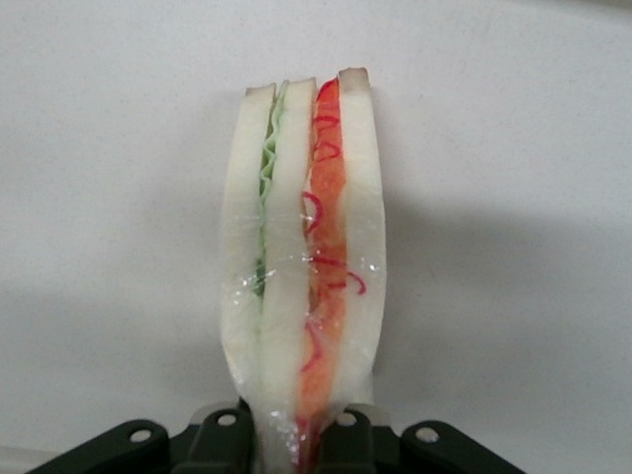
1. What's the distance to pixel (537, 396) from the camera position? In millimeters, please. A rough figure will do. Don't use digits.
two hundred thirty-one millimetres
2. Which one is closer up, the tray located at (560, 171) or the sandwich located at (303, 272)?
the sandwich
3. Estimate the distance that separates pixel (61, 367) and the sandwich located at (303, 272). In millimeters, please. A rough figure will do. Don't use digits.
one hundred sixty millimetres
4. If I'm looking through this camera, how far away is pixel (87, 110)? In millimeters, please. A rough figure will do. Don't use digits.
two hundred four millimetres
